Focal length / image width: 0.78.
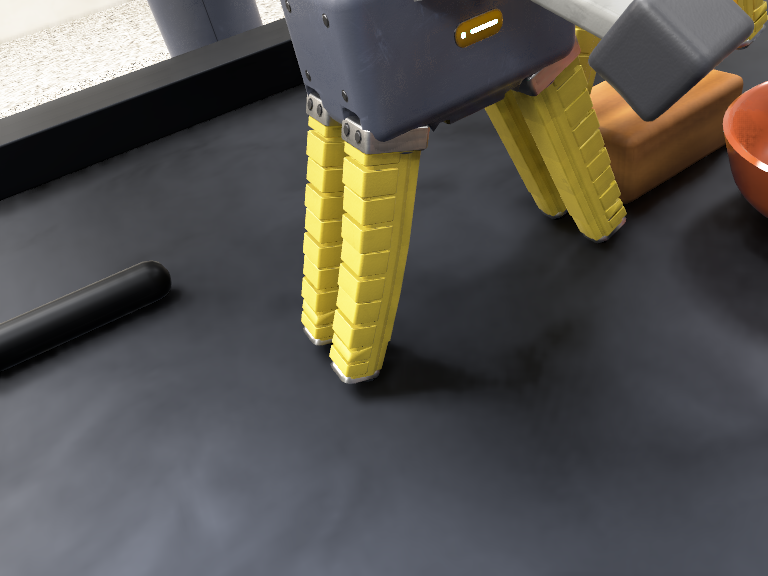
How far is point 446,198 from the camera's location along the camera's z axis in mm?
357

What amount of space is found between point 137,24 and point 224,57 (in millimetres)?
4699

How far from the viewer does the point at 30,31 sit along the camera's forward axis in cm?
497.9

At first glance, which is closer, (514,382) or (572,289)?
(514,382)

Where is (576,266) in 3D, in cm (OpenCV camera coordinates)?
(9.3, -1.0, 29.0)

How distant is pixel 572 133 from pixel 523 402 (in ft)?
0.36

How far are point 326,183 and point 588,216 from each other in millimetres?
127

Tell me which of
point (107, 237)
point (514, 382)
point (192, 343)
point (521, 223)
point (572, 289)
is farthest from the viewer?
point (107, 237)

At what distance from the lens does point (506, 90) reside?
21.8 centimetres

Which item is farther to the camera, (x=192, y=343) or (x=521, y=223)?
(x=521, y=223)

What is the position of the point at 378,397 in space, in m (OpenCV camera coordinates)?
(-0.002, 0.046, 0.254)

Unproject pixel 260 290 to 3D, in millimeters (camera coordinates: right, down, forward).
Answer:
(-67, 1, 325)

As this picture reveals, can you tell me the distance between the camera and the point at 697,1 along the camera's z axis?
0.14 meters

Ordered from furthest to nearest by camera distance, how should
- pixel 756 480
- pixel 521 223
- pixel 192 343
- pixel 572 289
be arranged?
pixel 521 223, pixel 192 343, pixel 572 289, pixel 756 480

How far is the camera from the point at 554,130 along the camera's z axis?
241 mm

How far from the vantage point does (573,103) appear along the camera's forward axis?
23.7 centimetres

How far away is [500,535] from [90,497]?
164mm

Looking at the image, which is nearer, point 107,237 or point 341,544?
point 341,544

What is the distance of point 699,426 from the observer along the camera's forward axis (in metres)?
0.21

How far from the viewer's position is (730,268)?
26.9cm

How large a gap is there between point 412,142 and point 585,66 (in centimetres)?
11.8

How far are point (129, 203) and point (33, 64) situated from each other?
467.8cm

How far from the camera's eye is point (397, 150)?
0.668 ft
